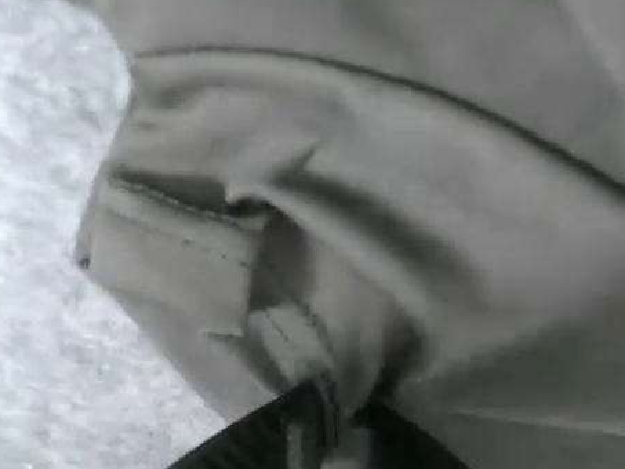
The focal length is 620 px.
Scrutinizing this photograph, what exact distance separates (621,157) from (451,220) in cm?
2.7

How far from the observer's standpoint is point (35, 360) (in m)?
0.125

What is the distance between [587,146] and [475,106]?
0.018 metres

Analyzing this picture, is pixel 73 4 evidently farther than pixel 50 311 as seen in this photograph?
No

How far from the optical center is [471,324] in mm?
107

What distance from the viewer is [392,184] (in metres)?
0.100

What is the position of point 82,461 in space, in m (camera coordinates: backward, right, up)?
(-0.135, -0.049, -0.049)

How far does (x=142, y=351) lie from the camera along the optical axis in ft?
0.389

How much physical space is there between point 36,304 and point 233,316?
0.046 m

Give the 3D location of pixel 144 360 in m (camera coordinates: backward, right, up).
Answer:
(-0.120, -0.032, -0.024)

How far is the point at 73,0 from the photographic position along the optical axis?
9.4 centimetres

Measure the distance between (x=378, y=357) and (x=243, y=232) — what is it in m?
0.036

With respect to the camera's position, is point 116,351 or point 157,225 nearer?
point 157,225

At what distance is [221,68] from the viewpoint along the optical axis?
0.094 metres

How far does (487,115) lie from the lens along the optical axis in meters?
0.095

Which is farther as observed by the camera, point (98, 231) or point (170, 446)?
point (170, 446)

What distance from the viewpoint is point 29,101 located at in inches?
3.96

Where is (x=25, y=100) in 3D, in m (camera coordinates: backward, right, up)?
(-0.101, -0.044, 0.021)

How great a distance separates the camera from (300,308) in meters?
0.109

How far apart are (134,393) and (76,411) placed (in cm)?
1.5

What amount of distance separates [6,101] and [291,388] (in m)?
0.067
